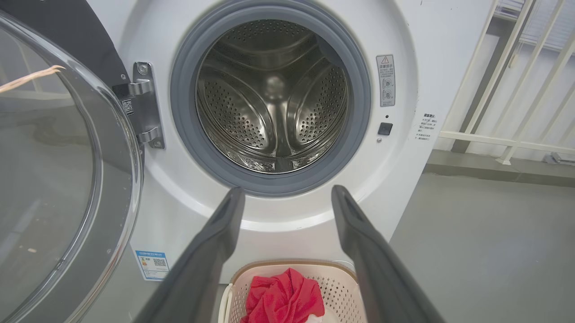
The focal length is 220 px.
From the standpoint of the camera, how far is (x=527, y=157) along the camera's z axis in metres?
1.414

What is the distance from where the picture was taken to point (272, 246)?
18.88 inches

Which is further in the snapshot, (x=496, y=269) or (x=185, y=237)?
(x=496, y=269)

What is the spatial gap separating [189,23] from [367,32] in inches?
9.74

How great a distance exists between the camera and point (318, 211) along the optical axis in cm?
46.0

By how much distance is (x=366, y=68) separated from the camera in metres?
0.334

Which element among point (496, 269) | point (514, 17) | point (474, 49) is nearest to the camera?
point (474, 49)

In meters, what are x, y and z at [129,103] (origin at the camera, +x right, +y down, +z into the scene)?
(-0.217, -0.073, 0.291)

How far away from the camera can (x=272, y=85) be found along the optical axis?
0.647 meters

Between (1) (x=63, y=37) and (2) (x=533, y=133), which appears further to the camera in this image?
(2) (x=533, y=133)

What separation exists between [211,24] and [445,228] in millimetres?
997

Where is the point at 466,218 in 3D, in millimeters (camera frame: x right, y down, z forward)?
(741, 257, 893)

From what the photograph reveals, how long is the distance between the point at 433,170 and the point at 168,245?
144.5cm

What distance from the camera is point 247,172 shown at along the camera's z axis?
43.7 centimetres

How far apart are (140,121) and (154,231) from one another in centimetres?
25.5

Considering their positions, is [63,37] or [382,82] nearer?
[63,37]

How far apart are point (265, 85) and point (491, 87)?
1.358 m

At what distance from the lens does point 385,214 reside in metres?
0.448

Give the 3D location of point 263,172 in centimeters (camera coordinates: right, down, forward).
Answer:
(-5.2, 3.2, 44.6)

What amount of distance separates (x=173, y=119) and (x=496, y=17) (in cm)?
159.0

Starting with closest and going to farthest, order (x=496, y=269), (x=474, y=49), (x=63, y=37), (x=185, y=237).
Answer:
(x=63, y=37) → (x=474, y=49) → (x=185, y=237) → (x=496, y=269)

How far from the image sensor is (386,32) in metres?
0.307

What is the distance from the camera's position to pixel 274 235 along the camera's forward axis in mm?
466
